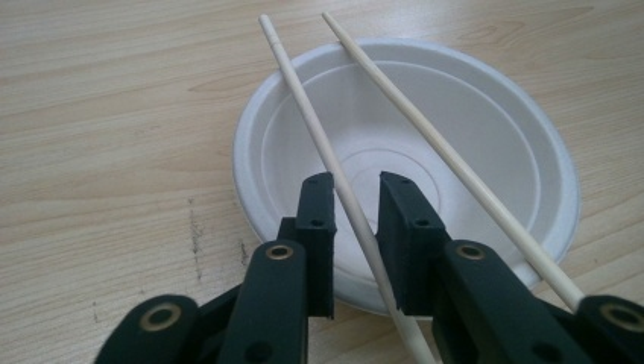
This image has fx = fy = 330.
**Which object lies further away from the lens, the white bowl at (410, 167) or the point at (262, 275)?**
Looks like the white bowl at (410, 167).

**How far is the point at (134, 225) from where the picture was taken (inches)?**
It's about 6.2 inches away.

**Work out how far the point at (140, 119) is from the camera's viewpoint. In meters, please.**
0.191 meters or so.

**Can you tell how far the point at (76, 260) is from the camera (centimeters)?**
Around 14.7 centimeters.

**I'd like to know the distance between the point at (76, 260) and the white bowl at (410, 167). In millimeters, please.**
166 millimeters or so.

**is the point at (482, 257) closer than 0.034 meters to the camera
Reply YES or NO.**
NO

